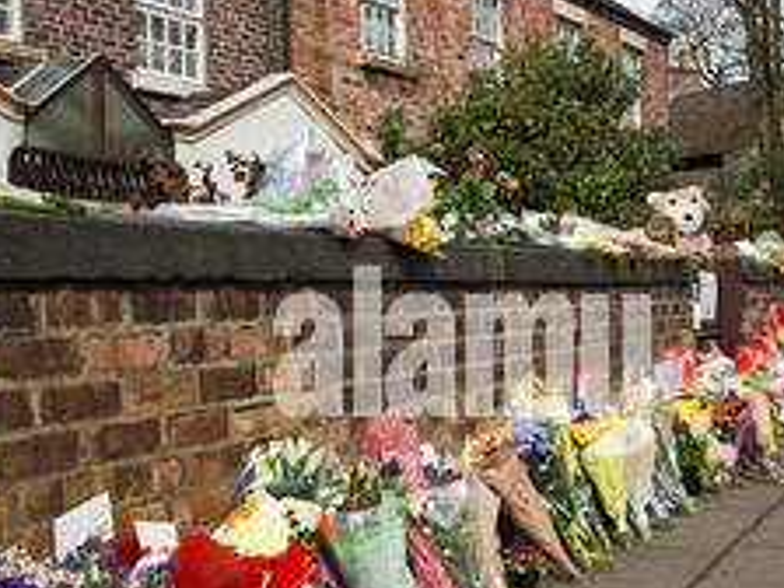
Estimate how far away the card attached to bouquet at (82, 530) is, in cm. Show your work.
Edges: (51, 538), (113, 513)
Physical size ≈ 17.8 cm
Size in the image = √((113 − 51)² + (538 − 513)²) = 67 px
Focal length ≈ 1100 px
Depth = focal length × physical size ÷ size in the image = 1100 × 17.8 ÷ 67 = 292.2 cm
